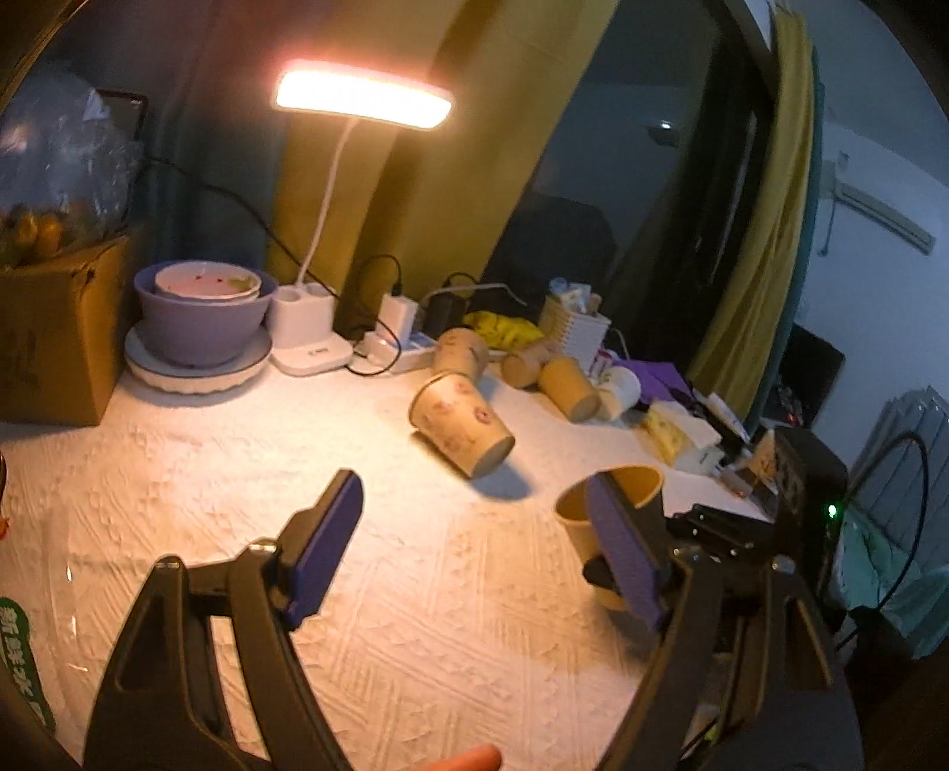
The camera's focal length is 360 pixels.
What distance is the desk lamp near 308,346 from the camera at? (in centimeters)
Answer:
Around 40.8 centimeters.
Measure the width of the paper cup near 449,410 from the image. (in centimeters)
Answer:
Around 6.0 centimeters.
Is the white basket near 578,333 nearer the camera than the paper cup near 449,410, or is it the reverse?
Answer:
The paper cup.
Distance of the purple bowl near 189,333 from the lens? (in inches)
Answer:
Around 10.0 inches.
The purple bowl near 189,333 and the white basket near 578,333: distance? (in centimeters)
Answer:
Around 56.7 centimeters.
